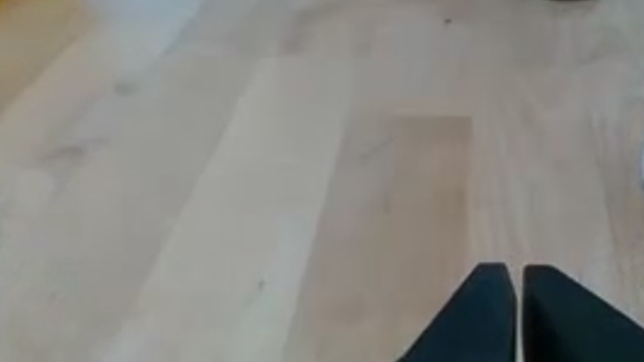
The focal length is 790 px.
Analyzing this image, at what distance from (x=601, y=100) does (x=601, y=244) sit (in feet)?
0.299

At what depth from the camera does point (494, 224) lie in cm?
25.0

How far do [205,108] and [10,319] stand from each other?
0.121 meters

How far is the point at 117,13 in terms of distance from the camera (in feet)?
1.368

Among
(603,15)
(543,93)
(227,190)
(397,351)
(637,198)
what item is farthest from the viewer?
(603,15)

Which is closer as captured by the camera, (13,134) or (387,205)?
(387,205)

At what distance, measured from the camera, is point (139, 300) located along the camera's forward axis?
0.237 metres

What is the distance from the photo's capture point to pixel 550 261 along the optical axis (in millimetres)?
233

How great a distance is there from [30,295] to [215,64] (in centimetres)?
14.8

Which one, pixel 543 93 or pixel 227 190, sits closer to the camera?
pixel 227 190

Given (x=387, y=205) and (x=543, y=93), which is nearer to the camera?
(x=387, y=205)

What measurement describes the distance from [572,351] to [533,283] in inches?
0.79

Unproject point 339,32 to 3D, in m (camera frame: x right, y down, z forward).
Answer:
(0.009, -0.071, 0.377)

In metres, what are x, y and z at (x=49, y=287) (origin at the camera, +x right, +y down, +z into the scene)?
(-0.078, 0.031, 0.245)

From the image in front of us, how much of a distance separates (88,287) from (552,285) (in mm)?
178

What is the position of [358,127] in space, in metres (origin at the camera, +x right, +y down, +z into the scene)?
(0.015, -0.021, 0.305)

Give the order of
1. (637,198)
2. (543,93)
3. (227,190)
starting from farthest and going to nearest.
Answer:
1. (543,93)
2. (227,190)
3. (637,198)

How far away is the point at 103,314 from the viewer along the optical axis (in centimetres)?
23.3

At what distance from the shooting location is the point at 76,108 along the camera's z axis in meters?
0.336

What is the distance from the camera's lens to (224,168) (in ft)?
0.948

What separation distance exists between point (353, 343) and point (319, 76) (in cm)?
15.7

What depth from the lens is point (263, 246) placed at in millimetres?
252

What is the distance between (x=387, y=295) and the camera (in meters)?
0.228
